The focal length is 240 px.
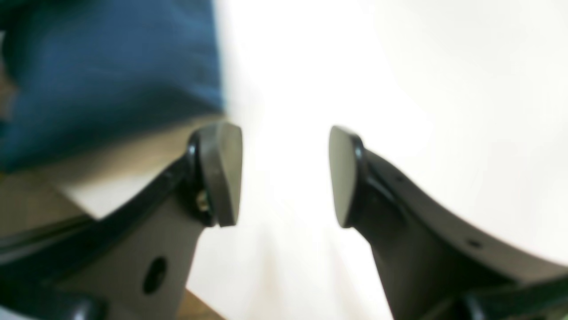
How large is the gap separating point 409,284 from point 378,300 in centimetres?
15.9

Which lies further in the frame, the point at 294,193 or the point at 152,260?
the point at 294,193

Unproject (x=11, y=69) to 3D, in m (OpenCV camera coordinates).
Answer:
(-0.210, -0.070, 0.182)

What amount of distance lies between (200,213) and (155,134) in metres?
0.131

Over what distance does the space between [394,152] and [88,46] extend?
0.822ft

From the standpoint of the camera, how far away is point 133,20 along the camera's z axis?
185mm

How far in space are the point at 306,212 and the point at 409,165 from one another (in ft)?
0.297

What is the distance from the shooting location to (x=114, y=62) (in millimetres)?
182

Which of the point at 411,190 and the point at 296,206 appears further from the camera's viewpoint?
the point at 296,206

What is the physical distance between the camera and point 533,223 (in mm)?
197

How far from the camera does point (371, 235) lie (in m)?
0.086

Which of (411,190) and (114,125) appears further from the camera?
(114,125)

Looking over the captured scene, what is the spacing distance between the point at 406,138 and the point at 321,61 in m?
0.092

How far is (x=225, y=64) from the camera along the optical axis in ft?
0.627

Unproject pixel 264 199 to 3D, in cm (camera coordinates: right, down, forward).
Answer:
(-1.6, 3.1, 19.4)

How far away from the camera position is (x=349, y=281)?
0.648ft

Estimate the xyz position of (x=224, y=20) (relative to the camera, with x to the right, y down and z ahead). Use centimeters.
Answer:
(-4.7, -10.9, 19.0)

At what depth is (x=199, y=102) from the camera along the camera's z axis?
0.623 ft

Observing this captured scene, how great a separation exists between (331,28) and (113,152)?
0.199m

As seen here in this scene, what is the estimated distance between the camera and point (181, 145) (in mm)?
194

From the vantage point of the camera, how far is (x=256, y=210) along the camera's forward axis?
0.194 meters
